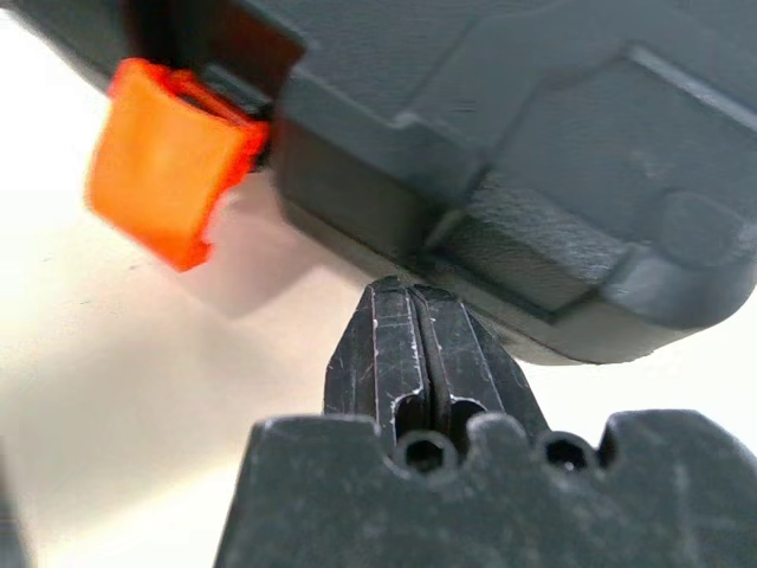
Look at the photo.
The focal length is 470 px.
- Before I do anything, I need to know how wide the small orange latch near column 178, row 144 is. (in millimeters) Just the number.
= 28
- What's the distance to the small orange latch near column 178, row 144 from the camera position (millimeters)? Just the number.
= 93
